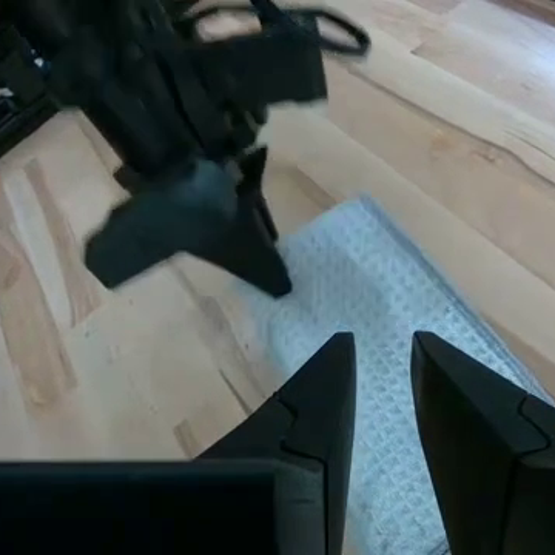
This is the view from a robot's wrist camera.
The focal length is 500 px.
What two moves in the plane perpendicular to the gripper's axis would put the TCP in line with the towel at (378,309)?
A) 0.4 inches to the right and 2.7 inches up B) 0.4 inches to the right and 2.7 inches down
B) 0.4 inches to the right and 2.7 inches down
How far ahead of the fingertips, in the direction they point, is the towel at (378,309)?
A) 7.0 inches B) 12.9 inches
A) 7.0 inches
